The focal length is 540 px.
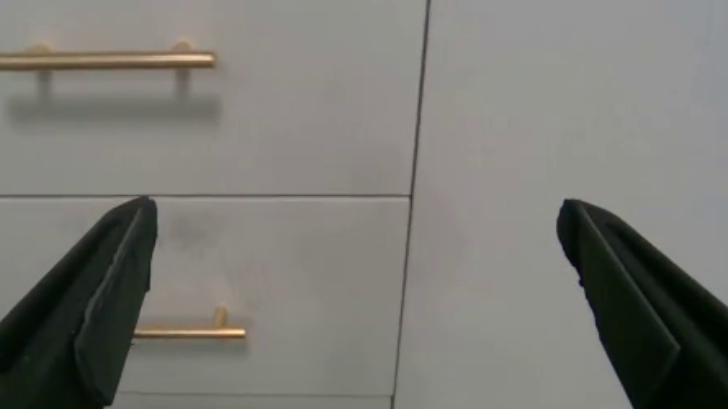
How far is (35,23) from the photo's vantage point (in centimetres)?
32.2

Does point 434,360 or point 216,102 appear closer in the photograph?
point 216,102

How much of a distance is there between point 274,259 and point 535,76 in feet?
0.793

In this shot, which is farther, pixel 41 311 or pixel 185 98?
pixel 185 98

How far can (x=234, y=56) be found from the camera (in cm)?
34.8

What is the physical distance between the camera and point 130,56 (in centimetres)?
32.0

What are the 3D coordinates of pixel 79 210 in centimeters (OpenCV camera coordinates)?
(-22.1, 0.4, 39.6)

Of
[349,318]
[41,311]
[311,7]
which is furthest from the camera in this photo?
[349,318]

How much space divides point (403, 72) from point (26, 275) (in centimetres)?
34.8

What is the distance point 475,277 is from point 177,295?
0.853ft

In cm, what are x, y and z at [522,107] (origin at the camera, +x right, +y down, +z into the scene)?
(11.1, -6.8, 38.8)

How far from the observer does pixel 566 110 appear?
39.3 cm

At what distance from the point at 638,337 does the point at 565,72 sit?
312 mm

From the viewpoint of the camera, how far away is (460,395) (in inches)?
21.84

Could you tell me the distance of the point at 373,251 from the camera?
444 mm

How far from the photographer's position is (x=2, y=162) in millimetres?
369

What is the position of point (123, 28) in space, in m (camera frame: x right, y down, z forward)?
(-0.153, -0.112, 0.330)

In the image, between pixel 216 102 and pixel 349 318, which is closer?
pixel 216 102

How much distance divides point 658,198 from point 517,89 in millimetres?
160

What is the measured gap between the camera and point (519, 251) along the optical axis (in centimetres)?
45.8

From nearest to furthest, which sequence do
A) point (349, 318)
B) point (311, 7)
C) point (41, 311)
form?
point (41, 311), point (311, 7), point (349, 318)

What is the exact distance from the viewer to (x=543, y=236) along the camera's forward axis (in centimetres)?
45.1

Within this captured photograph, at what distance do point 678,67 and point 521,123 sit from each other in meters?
0.108
